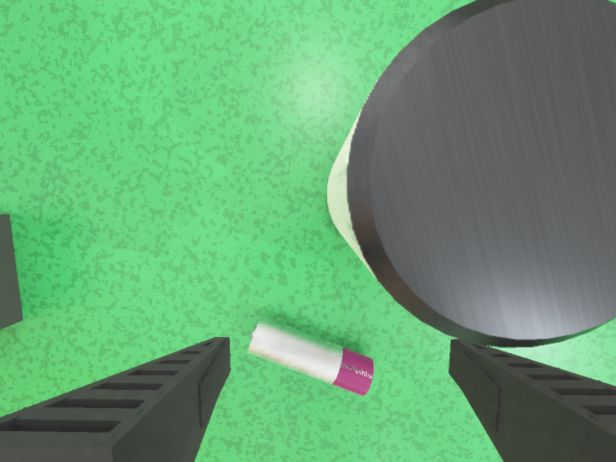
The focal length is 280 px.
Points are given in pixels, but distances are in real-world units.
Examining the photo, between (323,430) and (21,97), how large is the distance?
0.885ft

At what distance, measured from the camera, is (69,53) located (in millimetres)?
161

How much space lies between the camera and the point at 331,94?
0.160 metres

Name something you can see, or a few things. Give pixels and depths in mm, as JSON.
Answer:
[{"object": "can", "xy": [491, 173], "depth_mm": 56}, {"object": "battery", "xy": [312, 356], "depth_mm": 155}]

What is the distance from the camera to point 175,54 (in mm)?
160

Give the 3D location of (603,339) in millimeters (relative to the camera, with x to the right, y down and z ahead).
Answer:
(177, 65, 171)

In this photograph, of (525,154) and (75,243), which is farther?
(75,243)

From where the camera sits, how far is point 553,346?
17.2 centimetres

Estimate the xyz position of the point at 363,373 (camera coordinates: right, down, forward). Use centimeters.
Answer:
(3.0, 7.8, 15.6)

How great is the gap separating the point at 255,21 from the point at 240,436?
249 mm

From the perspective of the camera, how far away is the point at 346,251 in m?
0.169

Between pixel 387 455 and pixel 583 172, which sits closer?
pixel 583 172

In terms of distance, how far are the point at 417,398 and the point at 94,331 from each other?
206 millimetres

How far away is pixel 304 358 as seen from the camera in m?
0.155

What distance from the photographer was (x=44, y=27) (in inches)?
6.31

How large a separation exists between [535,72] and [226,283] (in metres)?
0.163

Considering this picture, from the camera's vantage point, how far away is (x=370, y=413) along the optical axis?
179 mm

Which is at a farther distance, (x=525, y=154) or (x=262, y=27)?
(x=262, y=27)
